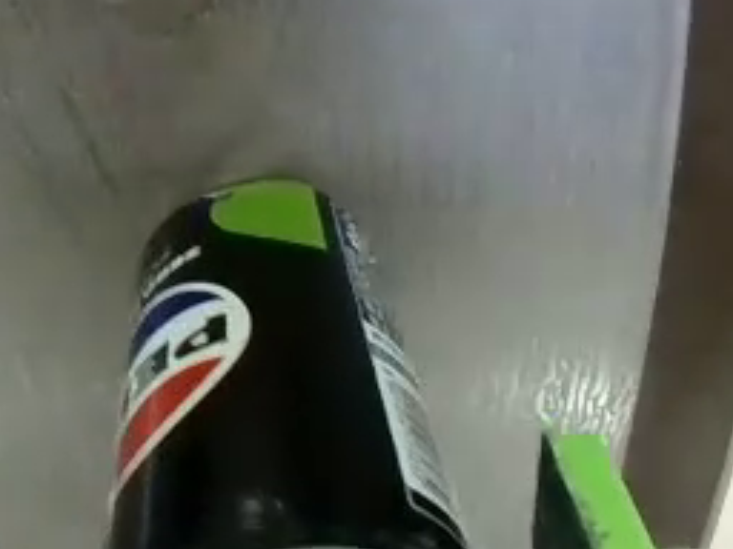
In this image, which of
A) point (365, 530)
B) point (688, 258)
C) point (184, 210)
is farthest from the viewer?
point (688, 258)

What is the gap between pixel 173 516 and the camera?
0.13 m

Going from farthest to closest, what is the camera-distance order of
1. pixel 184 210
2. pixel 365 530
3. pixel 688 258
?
1. pixel 688 258
2. pixel 184 210
3. pixel 365 530

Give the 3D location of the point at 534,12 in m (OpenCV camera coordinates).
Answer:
(0.036, -0.053, 0.210)

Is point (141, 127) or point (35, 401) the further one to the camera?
point (35, 401)

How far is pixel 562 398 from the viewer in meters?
0.25

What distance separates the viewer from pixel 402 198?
8.85 inches

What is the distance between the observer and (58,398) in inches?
9.35

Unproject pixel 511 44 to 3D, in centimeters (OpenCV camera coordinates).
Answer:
(3.1, -4.7, 21.2)

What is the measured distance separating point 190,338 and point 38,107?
0.07 m

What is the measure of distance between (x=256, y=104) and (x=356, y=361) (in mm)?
76

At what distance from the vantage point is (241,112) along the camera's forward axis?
212 millimetres

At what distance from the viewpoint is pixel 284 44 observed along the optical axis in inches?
8.12

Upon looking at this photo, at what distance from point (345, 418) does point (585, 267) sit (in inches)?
4.47

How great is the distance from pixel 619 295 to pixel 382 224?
61mm

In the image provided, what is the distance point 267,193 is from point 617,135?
0.257 feet

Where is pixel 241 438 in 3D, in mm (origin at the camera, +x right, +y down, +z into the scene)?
(-16, 22, 136)

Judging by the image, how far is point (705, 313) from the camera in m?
0.24

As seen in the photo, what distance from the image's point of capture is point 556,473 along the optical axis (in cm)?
13.3

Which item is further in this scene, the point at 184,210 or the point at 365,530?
the point at 184,210

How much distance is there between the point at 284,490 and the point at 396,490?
0.047ft

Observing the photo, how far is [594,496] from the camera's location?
0.13 meters

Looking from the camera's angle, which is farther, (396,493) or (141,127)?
(141,127)
